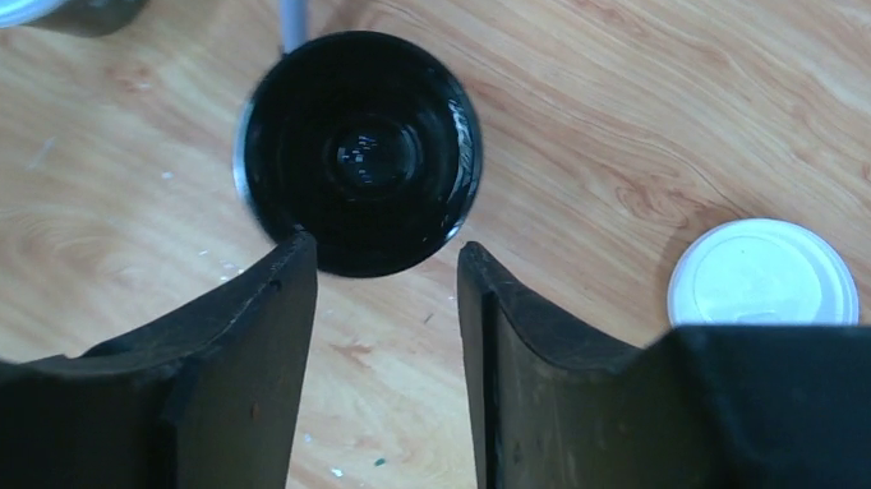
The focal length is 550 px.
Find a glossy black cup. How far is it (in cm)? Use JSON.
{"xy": [358, 143], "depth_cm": 25.8}
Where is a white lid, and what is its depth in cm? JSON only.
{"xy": [760, 272], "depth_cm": 30.3}
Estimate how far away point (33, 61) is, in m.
0.302
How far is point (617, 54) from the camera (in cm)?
31.0
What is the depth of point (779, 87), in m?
0.313
